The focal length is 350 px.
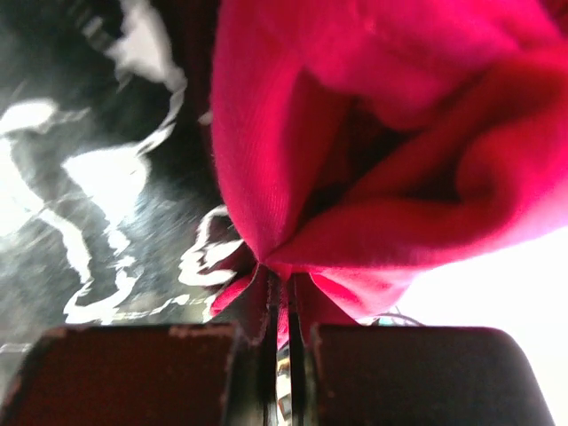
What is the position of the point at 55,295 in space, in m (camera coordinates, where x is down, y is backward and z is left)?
(0.023, -0.102, 0.069)

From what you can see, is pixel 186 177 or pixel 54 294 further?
pixel 54 294

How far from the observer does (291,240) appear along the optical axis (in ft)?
0.328

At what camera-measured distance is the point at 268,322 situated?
86 mm

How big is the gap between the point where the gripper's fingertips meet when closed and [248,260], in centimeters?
1.5

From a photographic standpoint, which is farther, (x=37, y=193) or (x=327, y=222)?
(x=327, y=222)

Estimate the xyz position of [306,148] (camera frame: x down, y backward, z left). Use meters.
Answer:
(-0.016, -0.084, -0.005)

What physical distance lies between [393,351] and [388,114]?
0.202ft

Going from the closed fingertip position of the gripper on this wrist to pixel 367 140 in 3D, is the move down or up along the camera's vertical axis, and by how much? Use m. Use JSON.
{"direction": "up", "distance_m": 0.039}

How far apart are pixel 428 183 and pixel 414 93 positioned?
2.7cm

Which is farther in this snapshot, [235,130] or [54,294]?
[54,294]

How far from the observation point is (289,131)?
0.077 m

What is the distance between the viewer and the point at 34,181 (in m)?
0.061

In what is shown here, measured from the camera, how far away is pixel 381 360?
0.120 feet

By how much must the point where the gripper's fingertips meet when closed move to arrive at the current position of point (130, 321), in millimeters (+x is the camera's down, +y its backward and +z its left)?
(26, -1, 66)

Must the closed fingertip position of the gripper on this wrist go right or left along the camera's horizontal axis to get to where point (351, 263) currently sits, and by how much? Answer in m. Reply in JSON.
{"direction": "right", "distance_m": 0.020}

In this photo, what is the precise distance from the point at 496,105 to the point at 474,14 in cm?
2.1

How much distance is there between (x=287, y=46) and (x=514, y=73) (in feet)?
0.157

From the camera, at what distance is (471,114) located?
3.05 inches

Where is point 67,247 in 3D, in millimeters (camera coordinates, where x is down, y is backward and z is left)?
(7, -83, 53)

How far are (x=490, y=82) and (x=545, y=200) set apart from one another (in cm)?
3.3

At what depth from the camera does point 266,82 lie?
0.064 meters

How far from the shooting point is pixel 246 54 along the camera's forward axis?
0.191ft

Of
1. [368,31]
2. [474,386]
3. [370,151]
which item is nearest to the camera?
[474,386]

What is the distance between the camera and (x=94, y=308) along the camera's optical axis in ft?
0.401

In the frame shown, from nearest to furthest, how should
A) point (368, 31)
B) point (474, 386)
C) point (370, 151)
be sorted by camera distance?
1. point (474, 386)
2. point (368, 31)
3. point (370, 151)

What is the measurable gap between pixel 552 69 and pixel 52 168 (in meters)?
0.098
